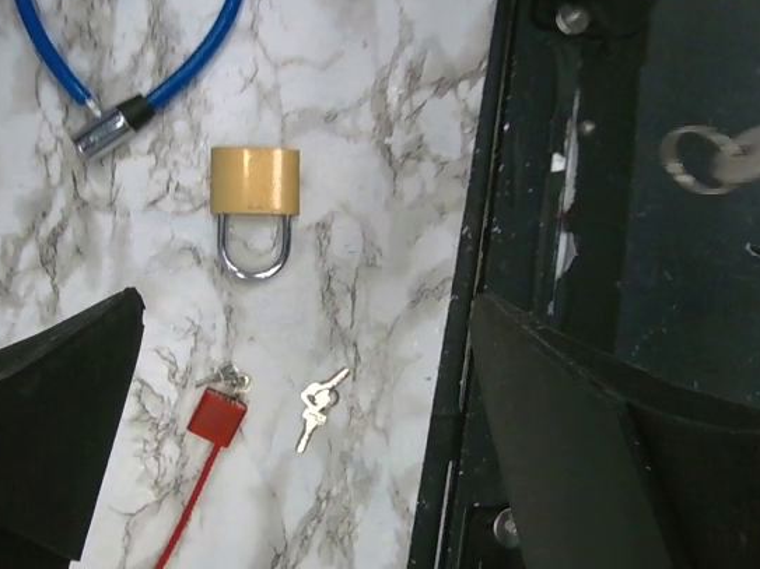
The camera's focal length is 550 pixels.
> In this image, is the brass padlock @ <256, 181> narrower than 5.4 inches? Answer yes or no.
Yes.
> How long do you think the brass padlock @ <256, 181> is (inches)? Tell me briefly.
From one end to the other, the brass padlock @ <256, 181> is roughly 3.9 inches.
